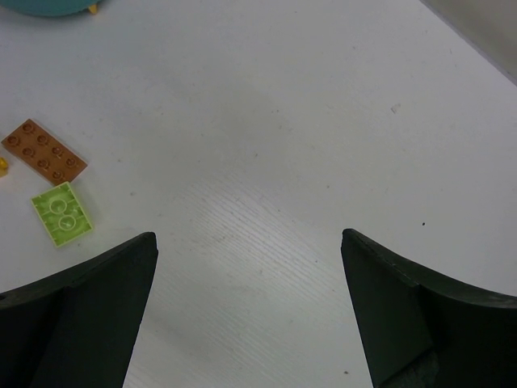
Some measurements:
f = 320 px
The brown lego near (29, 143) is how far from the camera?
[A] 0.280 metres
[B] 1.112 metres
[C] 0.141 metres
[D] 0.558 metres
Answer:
[A]
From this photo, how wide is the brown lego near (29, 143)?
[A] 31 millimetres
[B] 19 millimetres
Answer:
[A]
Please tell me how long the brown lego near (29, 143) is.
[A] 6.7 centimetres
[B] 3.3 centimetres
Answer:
[A]
